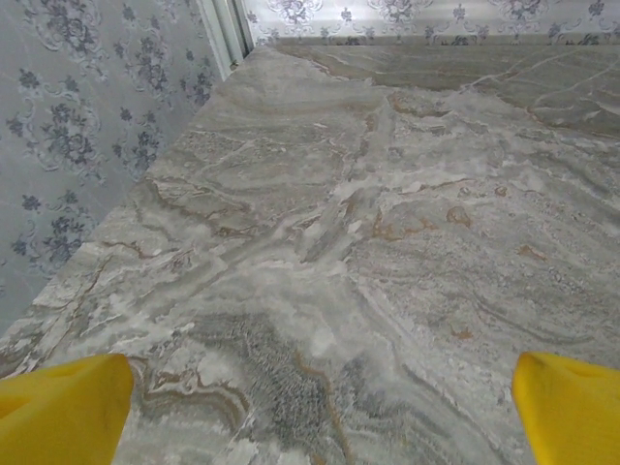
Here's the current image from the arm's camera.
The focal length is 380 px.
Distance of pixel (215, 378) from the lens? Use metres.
The camera is 0.180 m from pixel (215, 378).
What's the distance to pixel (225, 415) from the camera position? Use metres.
It's roughly 0.168 m from the lens.
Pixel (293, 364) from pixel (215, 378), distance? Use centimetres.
3.8 cm or so.
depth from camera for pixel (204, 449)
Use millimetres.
Maybe 160 mm.
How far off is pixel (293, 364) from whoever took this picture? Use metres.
The depth is 0.179 m.
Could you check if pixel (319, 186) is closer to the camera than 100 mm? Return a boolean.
False
